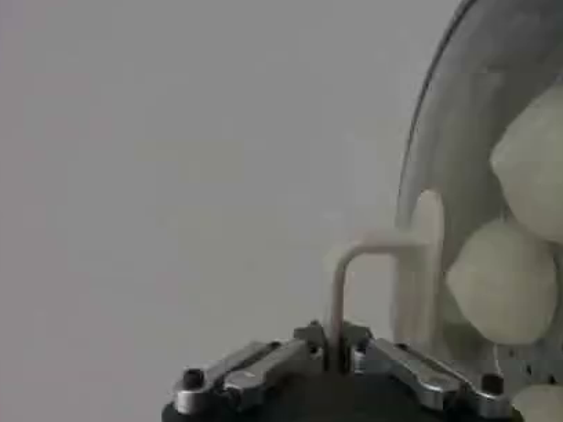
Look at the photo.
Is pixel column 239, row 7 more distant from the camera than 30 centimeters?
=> yes
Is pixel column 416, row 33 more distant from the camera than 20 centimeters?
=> yes
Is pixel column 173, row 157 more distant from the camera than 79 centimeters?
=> no
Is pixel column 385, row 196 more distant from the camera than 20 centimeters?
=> yes
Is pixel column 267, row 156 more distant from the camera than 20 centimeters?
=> yes
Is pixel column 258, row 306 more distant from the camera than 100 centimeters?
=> no
